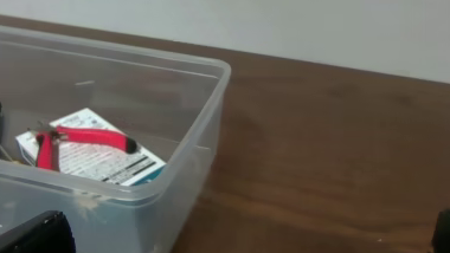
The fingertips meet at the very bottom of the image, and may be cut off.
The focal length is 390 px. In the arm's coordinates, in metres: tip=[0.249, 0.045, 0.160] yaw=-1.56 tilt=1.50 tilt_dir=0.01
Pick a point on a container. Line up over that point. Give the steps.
Container: at (83, 49)
Where the gripper would land: below the picture
Gap right in the picture: about -0.162 m
Gap up in the picture: about 0.293 m
Picture right, in the arm's axes = (cos(yaw), sin(yaw)) = (cos(-1.56), sin(-1.56)) = (0.011, -1.000)
Picture up, in the arm's axes = (-sin(yaw), cos(yaw)) = (1.000, 0.011)
Move = gap right * picture right + gap up * picture up = -0.162 * (0.011, -1.000) + 0.293 * (1.000, 0.011) = (0.291, 0.165) m
Target = tip + move = (0.249, 0.045) + (0.291, 0.165) = (0.540, 0.210) m
Length of the move = sqrt(0.291^2 + 0.165^2) = 0.335 m
Lined up to begin with (within 0.02 m)? 0.335 >= 0.02, so no
